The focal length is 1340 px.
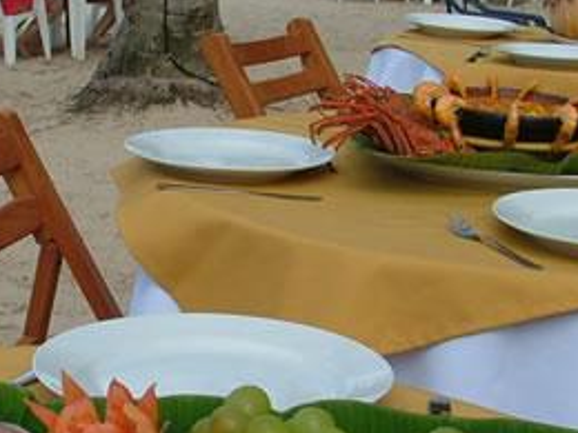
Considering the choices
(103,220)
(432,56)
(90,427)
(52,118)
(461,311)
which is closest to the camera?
(90,427)

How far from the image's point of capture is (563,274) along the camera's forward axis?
1.82 metres

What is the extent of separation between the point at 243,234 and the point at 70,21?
360 inches

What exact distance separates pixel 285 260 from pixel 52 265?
26.4 inches

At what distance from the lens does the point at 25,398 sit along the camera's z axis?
1.26 m

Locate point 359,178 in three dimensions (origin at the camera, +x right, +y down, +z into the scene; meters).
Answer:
(0.12, -0.07, 2.40)

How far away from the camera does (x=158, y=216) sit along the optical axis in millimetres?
2140

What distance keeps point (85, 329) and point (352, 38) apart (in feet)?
35.1

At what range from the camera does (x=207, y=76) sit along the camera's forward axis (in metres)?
8.18

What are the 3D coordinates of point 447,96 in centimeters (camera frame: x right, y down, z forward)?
(28, -21, 240)

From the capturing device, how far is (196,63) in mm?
8269

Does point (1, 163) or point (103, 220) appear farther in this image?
point (103, 220)

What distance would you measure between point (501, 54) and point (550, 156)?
5.05ft

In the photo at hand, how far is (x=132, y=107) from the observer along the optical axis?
7946mm

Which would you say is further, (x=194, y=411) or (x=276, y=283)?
(x=276, y=283)

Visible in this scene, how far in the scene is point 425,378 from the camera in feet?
6.30

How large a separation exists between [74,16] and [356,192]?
881 centimetres

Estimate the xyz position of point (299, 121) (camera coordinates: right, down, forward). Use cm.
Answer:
(2, -21, 291)

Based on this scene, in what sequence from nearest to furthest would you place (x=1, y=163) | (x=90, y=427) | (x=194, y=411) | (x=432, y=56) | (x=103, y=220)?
(x=90, y=427) → (x=194, y=411) → (x=1, y=163) → (x=432, y=56) → (x=103, y=220)

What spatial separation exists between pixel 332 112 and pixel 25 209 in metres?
0.64

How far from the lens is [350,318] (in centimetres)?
185

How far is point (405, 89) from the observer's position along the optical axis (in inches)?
169

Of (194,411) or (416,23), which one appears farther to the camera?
(416,23)
